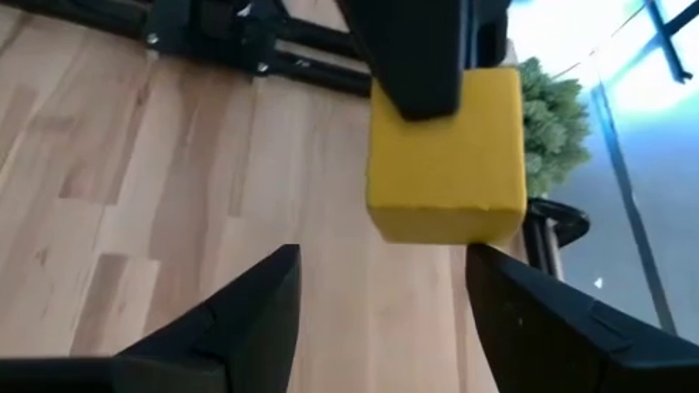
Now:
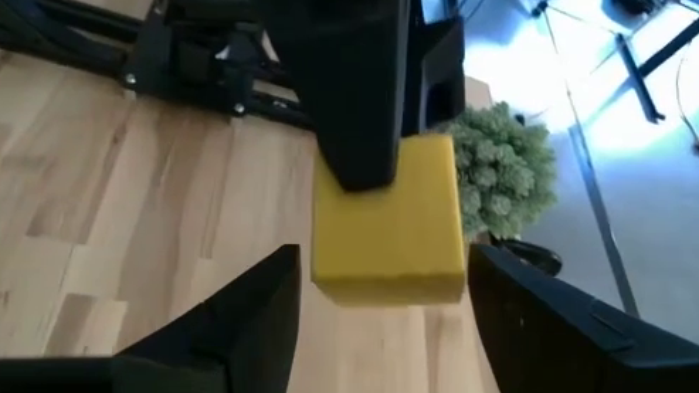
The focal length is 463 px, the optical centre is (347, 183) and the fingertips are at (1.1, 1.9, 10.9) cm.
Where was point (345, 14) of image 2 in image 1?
out of view
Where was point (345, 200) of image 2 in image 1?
[406, 129]
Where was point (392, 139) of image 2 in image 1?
[457, 66]
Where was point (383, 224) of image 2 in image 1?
[444, 155]
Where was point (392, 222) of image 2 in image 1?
[453, 153]
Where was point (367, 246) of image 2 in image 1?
[427, 180]
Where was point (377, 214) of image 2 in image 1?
[439, 145]
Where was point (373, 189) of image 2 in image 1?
[436, 118]
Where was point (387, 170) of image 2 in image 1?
[452, 99]
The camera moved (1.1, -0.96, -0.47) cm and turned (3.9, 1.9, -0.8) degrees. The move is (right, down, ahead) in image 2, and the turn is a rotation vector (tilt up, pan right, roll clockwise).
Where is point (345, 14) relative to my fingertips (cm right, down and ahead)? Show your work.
Match in image 1: out of view, so can't triangulate
Depth by eye ≈ 9.3 cm
Right of the camera = (x - centre x) × depth / focal length = (345 - 347) × 9.3 / 463 = 0.0 cm
Down from the camera = (y - centre y) × depth / focal length = (14 - 183) × 9.3 / 463 = -3.4 cm
Offset = (right, down, depth) - fingertips = (0.0, -3.4, 9.3) - (1.1, 1.9, 10.9) = (-1.1, -5.3, -1.6) cm
Between the fingers? no
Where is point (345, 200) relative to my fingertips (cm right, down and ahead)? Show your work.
Match in image 1: (406, 129)
Lens distortion: small
Without the rotation = (406, 129) rotated by (-3.9, -1.9, 0.8) degrees = (391, 162)
Disparity in x = 391 - 345 = 46 px
Pixels from centre = 391 - 347 = 44 px
Depth = (focal length × move right - pixels from centre × move ahead) / disparity = (463 × 1.1 - 44 × (-0.47)) / 46 = (509.3 - (-20.68)) / 46 = 529.98 / 46 = 11.5 cm
Right of the camera = (x - centre x) × depth / focal length = (345 - 347) × 11.5 / 463 = 0.0 cm
Down from the camera = (y - centre y) × depth / focal length = (200 - 183) × 11.5 / 463 = 0.4 cm
Offset = (right, down, depth) - fingertips = (0.0, 0.4, 11.5) - (1.1, 1.9, 10.9) = (-1.1, -1.5, 0.6) cm
Between the fingers? maybe
